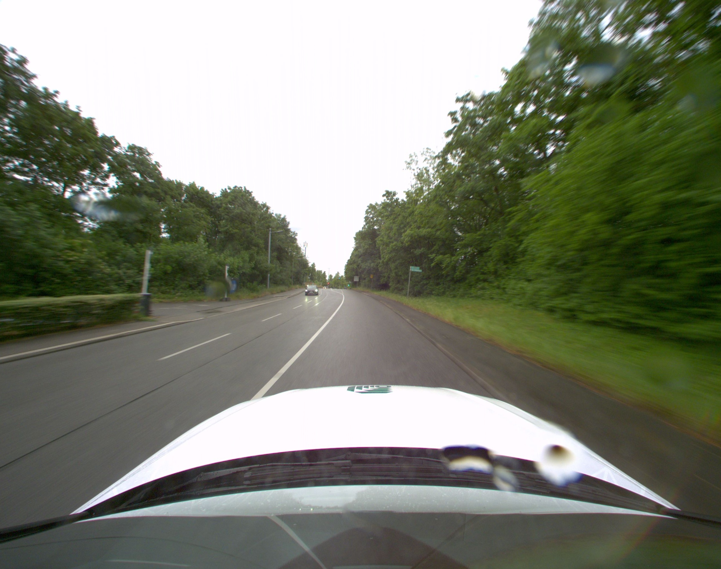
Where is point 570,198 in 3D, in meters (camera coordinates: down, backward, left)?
(-1.84, -5.99, -4.55)

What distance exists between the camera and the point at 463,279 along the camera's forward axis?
21.0 meters

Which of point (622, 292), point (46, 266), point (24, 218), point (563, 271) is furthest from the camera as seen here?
point (46, 266)

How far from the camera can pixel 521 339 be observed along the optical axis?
565 centimetres

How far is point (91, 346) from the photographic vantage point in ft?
23.1

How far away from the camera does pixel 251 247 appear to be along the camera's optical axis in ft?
118

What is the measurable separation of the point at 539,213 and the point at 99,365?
10.1 m

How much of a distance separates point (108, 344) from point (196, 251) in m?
15.8

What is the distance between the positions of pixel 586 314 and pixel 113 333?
44.3 ft

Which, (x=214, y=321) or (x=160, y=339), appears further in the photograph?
(x=214, y=321)

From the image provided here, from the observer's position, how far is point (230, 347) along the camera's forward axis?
6585mm

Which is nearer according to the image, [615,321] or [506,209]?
[615,321]

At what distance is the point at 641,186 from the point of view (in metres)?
5.15

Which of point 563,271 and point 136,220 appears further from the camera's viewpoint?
point 136,220

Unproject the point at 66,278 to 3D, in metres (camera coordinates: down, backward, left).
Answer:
(-0.27, -16.07, 17.81)

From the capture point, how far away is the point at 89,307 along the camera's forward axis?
8511 mm

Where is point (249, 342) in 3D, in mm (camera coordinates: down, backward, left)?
(1574, -7254, 3113)

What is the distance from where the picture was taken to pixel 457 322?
30.5ft

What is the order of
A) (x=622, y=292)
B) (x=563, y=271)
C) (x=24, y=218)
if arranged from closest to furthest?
(x=622, y=292)
(x=563, y=271)
(x=24, y=218)

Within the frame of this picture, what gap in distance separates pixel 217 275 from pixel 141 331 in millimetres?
17726

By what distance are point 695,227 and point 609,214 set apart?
1.89 m

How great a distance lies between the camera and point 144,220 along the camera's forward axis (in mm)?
23340

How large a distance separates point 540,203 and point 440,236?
12.0 meters
